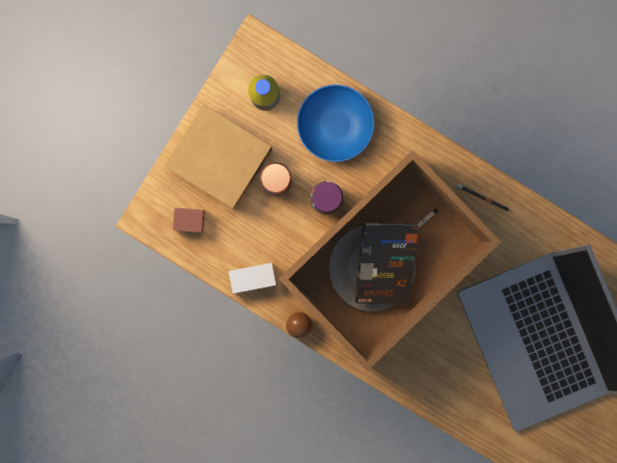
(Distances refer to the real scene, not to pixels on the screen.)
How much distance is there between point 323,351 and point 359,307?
4.89 inches

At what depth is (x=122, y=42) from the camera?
404.2 cm

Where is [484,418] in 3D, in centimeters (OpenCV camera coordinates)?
(37.9, 40.2, 312.5)

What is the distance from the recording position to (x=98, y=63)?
4042 mm

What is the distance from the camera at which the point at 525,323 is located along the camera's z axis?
10.215 feet

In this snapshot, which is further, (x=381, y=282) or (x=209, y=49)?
(x=209, y=49)

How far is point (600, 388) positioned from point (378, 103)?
0.78 meters

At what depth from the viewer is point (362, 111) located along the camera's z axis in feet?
10.21

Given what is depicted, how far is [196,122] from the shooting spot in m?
3.05

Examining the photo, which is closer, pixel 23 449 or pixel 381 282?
pixel 381 282

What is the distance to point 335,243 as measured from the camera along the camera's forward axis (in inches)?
123.01

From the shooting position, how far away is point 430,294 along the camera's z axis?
306.5 cm

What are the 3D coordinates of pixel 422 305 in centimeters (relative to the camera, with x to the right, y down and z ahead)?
(23.7, 15.3, 300.9)

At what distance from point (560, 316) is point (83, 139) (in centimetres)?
155.5

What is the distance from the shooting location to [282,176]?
3.01 metres

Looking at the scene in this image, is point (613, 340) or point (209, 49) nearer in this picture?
point (613, 340)

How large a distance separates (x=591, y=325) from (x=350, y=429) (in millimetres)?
1149
